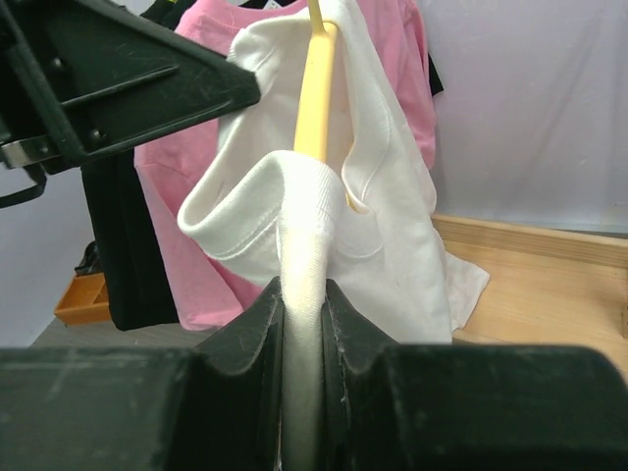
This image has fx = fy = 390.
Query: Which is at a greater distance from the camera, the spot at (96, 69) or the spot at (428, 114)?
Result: spot at (428, 114)
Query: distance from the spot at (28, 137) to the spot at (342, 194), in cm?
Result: 12.9
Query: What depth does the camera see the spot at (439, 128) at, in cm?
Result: 64.3
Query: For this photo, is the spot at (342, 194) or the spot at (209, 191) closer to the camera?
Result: spot at (342, 194)
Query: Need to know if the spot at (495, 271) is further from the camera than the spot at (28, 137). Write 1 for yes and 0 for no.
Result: 1
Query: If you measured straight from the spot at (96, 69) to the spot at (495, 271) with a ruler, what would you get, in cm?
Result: 62.5
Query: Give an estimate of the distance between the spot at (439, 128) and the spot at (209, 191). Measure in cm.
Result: 56.5
